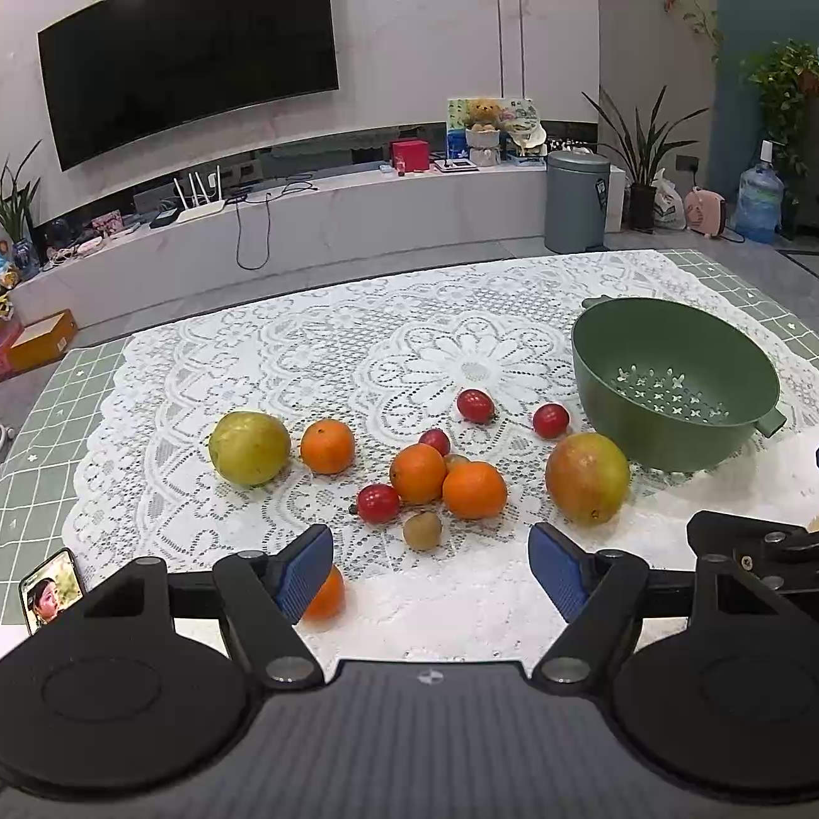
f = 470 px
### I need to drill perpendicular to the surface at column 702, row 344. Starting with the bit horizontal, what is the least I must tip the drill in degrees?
16°

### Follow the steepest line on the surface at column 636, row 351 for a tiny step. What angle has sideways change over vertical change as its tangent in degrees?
11°

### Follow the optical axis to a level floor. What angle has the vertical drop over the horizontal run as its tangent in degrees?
40°

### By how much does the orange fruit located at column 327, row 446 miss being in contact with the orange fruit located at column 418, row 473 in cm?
5 cm

